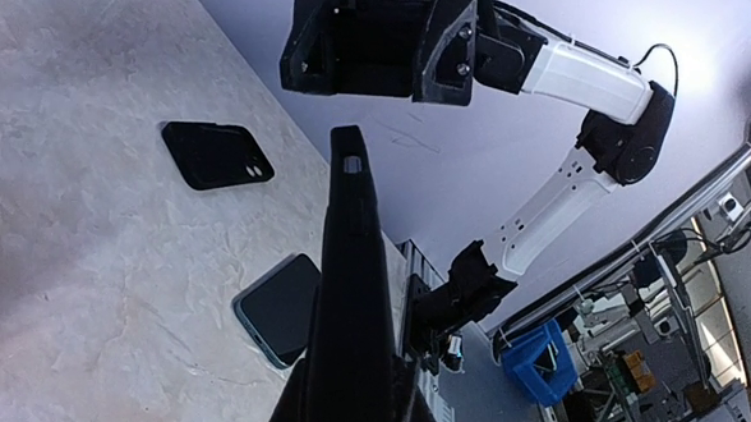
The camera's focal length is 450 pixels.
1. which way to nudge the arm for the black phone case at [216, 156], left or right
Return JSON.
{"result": "left"}
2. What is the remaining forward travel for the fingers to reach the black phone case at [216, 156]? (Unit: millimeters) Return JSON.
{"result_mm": 355}
